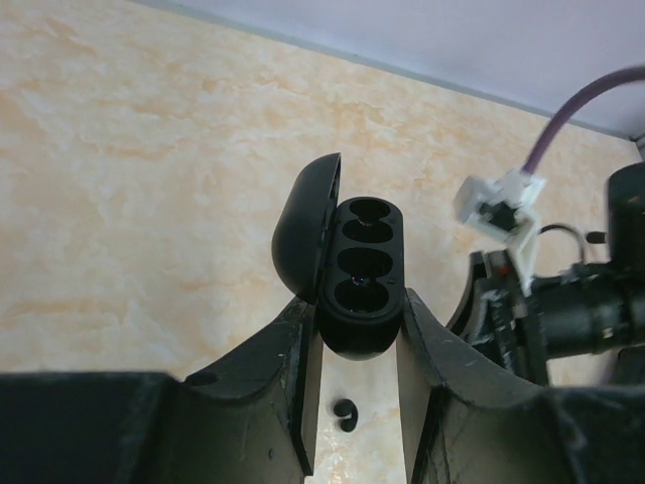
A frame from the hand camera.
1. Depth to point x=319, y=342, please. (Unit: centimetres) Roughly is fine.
About 12 cm
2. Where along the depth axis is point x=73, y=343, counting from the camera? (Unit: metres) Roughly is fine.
About 0.33 m
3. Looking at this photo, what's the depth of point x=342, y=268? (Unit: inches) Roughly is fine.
About 5 in
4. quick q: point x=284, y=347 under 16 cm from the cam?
Yes
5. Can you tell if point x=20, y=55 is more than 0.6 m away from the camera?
No
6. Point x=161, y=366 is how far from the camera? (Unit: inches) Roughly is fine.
About 14 in
